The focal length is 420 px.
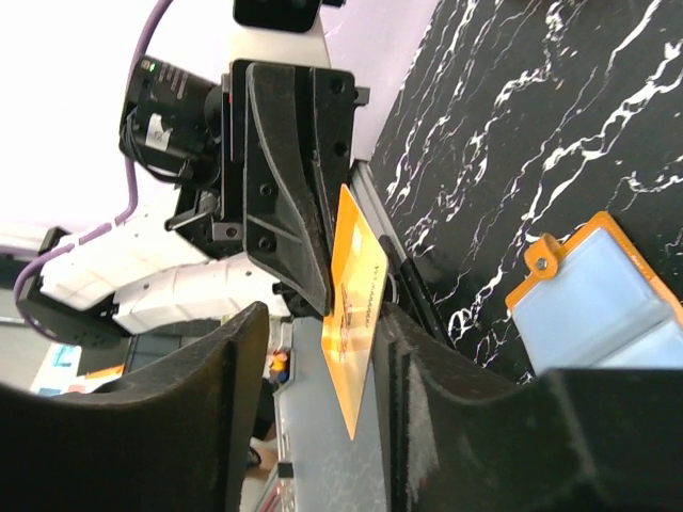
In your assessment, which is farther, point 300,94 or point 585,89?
point 585,89

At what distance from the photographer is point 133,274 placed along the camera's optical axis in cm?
40.3

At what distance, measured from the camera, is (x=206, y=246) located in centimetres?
35.8

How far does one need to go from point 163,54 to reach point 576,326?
601 mm

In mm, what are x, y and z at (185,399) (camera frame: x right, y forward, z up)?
(-32, 84, -28)

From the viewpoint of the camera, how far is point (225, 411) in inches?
4.41

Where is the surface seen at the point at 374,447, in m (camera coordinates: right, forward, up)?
(0.039, 0.511, -0.229)

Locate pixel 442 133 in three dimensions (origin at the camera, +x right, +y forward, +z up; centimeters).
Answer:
(11.7, 49.1, 14.8)

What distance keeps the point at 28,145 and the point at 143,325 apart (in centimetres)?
38.9

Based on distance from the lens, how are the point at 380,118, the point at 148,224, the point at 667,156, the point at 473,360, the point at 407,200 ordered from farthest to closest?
the point at 380,118 → the point at 407,200 → the point at 148,224 → the point at 667,156 → the point at 473,360

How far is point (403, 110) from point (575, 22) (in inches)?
11.29

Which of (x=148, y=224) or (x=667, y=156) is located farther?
(x=148, y=224)

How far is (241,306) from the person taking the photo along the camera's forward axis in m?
0.45

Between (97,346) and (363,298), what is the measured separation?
449 millimetres

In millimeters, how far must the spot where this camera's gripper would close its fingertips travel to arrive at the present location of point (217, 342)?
48

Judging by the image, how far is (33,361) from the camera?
257.1 centimetres

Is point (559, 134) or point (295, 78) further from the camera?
point (559, 134)

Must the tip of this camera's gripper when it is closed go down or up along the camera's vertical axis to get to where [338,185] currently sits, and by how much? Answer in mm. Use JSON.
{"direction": "up", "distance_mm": 52}

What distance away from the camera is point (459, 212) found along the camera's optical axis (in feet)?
1.42

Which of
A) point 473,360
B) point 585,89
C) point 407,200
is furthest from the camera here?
point 407,200

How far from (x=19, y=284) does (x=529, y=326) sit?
0.46 m

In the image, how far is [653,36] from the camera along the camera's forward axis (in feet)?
0.89

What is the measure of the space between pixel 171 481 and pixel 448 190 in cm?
42.4

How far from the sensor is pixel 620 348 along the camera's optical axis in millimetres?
244

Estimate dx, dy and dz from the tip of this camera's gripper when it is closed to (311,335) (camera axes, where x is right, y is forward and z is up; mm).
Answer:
(-52, 663, -129)

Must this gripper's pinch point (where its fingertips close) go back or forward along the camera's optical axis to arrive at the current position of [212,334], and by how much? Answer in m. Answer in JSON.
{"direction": "back", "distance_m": 0.044}

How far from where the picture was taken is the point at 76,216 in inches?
28.33
